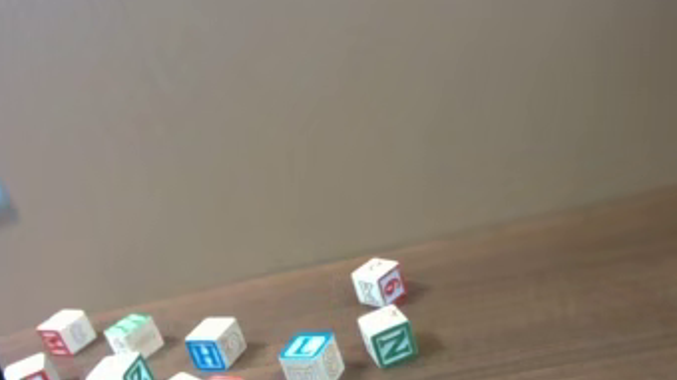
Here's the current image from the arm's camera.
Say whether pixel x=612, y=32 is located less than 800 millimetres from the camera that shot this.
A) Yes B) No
A
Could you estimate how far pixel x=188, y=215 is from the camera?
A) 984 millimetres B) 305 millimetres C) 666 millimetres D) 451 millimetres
C
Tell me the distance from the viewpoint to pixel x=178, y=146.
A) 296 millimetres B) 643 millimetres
B
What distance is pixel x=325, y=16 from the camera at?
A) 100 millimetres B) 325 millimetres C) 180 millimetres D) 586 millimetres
D
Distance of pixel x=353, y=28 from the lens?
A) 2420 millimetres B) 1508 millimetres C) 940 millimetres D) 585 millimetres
D
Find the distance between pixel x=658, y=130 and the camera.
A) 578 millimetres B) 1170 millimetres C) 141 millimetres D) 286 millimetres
A
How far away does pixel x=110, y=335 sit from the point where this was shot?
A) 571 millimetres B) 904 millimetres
A
